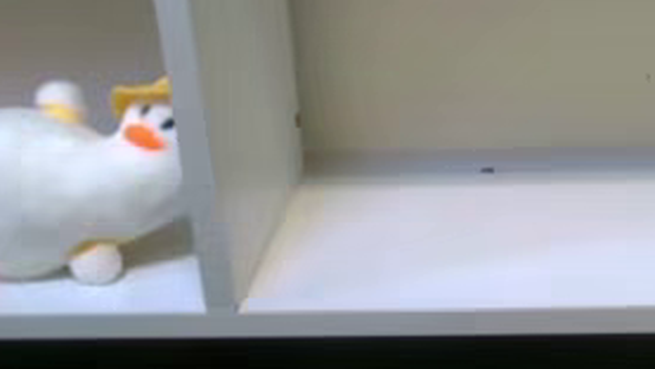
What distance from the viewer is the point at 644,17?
433 mm

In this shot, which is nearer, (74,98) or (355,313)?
(355,313)

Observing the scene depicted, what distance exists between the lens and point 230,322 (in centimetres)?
31.6

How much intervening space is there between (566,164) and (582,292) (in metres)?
0.16

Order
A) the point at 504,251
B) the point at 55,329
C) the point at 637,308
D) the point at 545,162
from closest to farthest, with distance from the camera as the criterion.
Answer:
the point at 637,308
the point at 55,329
the point at 504,251
the point at 545,162

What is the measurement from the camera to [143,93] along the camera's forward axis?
1.126ft

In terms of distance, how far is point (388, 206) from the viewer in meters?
0.41

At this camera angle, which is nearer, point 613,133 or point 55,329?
point 55,329

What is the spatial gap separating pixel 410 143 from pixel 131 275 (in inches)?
7.62

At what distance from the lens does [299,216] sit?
16.00 inches

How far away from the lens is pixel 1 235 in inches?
13.51

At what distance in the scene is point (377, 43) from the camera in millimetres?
452

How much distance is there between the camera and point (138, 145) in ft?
1.09

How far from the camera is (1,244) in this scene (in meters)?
0.34

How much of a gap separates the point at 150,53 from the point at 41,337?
18.7cm

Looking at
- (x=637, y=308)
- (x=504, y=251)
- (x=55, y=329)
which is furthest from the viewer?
(x=504, y=251)

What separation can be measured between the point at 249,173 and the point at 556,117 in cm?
20.6

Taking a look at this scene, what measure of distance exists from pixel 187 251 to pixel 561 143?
0.768ft

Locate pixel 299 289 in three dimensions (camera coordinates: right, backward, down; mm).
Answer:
(-12, -330, 45)

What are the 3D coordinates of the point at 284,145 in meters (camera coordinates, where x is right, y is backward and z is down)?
(-0.021, -0.416, -0.019)

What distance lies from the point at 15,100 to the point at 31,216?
0.16 m

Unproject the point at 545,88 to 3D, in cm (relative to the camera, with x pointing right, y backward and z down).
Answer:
(12.7, -45.1, -5.5)

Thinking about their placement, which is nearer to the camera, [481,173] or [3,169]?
[3,169]
